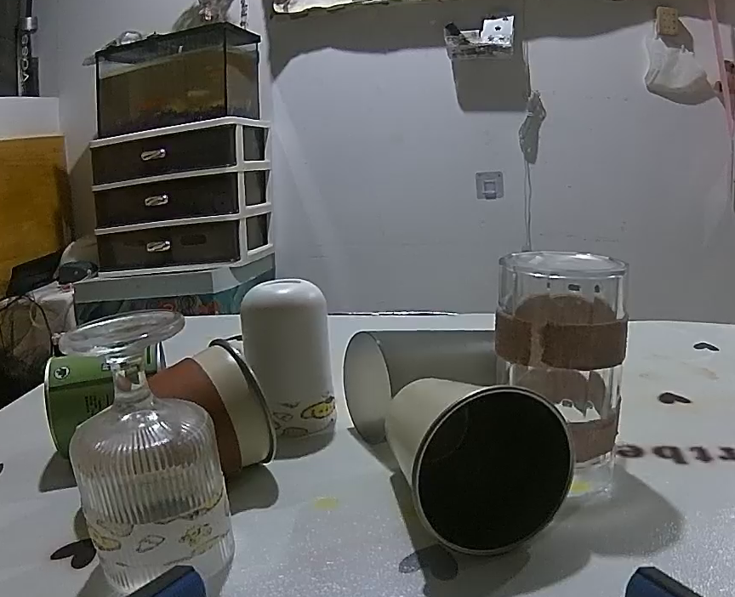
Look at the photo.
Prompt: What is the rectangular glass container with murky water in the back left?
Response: A fish tank

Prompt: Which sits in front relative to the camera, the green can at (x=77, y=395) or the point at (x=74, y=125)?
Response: The green can at (x=77, y=395).

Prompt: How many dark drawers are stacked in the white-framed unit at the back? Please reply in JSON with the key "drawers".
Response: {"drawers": 3}

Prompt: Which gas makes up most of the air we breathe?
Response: Nitrogen

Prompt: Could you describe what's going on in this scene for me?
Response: Several cups, glasses and other cylindrical containers are arranged on a white table with dark heart shapes on it, some lying on their sides and some standing. Behind the table, a storage unit stands against a pale wall, which also has a small shelf and a hanging plastic bag.

